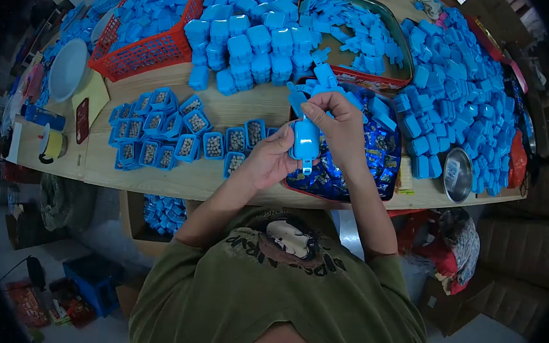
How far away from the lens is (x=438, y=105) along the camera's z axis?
41.5 cm

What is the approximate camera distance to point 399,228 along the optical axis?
1.040 meters

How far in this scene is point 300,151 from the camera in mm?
287

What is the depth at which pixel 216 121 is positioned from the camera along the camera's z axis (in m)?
0.459

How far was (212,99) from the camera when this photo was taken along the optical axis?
0.459 metres

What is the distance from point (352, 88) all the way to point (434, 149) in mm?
286

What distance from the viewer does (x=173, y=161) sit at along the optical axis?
0.409 metres

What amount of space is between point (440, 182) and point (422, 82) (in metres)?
0.288

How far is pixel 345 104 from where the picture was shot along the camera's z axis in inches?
9.37

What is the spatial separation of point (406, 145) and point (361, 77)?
213 millimetres

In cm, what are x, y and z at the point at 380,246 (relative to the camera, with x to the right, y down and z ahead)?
(18.2, 13.0, 28.8)

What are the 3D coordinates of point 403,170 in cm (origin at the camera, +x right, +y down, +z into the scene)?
(32.4, -0.2, 41.8)

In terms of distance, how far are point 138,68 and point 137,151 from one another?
0.291 metres

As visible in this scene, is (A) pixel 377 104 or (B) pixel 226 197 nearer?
(B) pixel 226 197

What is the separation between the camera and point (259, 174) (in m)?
0.306

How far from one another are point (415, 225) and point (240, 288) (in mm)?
1195

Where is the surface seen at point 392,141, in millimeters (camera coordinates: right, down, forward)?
(269, -69, 389)

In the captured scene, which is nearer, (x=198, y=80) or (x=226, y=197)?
(x=226, y=197)

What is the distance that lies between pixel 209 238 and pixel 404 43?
2.380ft

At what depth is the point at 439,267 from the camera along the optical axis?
589 millimetres
